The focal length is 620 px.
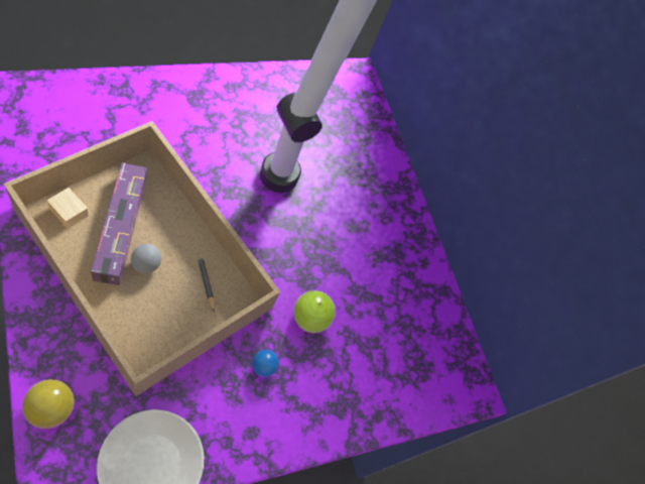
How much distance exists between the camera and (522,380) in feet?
3.347

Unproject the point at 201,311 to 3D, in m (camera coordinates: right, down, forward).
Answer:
(-0.200, 0.114, 1.019)

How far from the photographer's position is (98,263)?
3.189ft

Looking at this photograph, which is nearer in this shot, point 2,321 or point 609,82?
point 609,82

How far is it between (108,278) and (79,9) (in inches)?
70.30

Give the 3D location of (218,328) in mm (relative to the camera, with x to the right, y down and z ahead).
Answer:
(-158, 131, 938)

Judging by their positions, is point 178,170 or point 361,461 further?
point 361,461

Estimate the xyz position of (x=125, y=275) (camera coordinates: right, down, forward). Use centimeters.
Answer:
(-32.3, 5.5, 101.4)

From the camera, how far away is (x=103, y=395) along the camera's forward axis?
0.925 meters

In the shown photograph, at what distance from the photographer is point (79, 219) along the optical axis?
1030mm

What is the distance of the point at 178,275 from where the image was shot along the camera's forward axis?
1037mm

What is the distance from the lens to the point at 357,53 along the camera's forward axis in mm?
2635

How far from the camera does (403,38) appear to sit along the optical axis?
1.236m

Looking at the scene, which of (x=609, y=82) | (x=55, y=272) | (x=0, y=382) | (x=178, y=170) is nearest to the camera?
(x=609, y=82)

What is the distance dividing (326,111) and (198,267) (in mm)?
447

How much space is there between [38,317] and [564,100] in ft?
2.745

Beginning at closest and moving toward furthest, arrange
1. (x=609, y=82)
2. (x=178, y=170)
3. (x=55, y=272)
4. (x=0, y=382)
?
1. (x=609, y=82)
2. (x=55, y=272)
3. (x=178, y=170)
4. (x=0, y=382)

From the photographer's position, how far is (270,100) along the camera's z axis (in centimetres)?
125.9

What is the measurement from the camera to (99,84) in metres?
1.174

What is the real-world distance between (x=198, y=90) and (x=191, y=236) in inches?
12.90

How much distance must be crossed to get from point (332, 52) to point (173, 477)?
25.61 inches

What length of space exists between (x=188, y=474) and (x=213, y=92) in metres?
0.719

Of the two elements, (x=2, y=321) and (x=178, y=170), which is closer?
(x=178, y=170)
